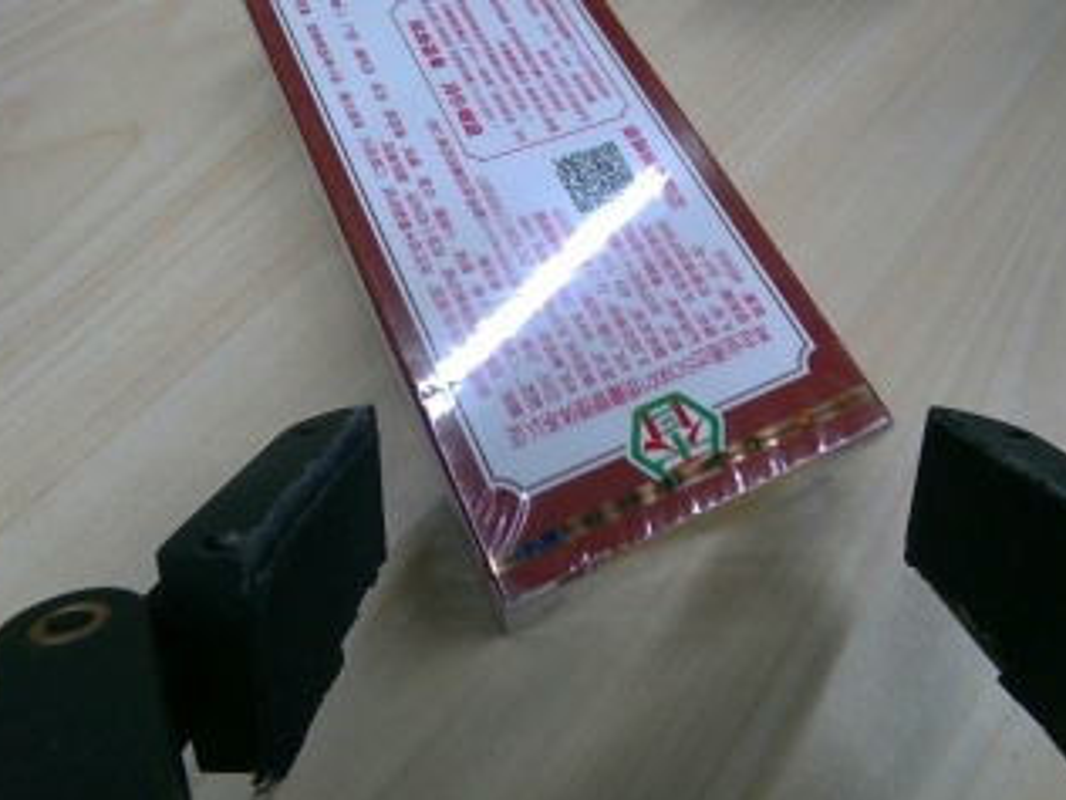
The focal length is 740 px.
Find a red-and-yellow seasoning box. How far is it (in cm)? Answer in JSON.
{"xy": [629, 369], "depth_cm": 10.2}
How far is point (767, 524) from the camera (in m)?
0.120
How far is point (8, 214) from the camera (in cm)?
13.3
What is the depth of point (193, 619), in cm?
6.4
